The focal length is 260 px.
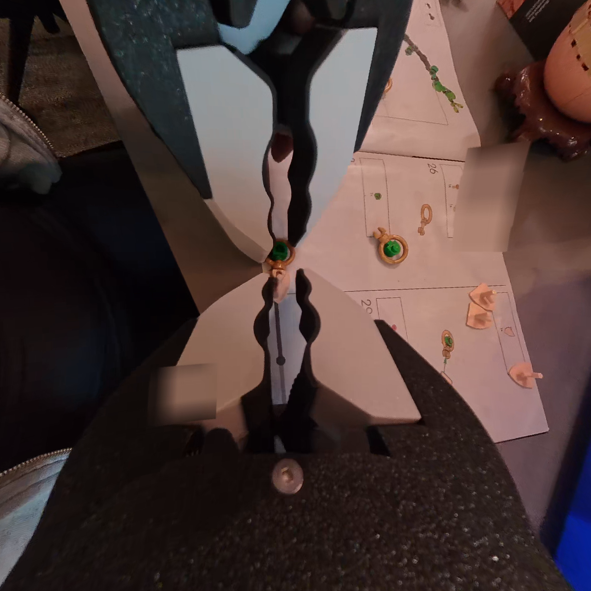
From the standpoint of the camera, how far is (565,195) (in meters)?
0.23

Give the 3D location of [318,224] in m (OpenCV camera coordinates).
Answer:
(0.014, -0.046, 0.165)

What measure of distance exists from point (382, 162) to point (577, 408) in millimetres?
216

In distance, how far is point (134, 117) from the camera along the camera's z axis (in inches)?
5.96

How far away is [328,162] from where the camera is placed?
114mm

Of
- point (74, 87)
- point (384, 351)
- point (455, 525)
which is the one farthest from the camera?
point (74, 87)

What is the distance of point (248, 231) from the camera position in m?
0.12

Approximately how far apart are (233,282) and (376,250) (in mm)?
95

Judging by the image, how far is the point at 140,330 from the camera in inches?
9.55

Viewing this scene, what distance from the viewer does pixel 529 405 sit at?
0.17m

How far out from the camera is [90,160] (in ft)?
0.89

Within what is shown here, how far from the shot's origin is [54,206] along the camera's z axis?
23.9 centimetres

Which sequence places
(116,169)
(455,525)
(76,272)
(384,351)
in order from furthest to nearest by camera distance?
(116,169) > (76,272) > (384,351) > (455,525)

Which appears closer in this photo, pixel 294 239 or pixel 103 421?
pixel 103 421

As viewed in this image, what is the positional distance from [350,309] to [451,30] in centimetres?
30.6

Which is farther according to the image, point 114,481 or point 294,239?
point 294,239

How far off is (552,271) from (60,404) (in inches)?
14.39

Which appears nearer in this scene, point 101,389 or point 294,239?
point 294,239

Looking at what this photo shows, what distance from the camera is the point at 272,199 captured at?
0.11m

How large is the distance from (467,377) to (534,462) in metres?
0.07

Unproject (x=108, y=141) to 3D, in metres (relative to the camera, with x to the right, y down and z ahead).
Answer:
(-0.626, -0.519, 0.858)

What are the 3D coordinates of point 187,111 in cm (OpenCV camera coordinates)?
(-3.1, -5.3, 7.4)

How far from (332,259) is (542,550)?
0.14 metres
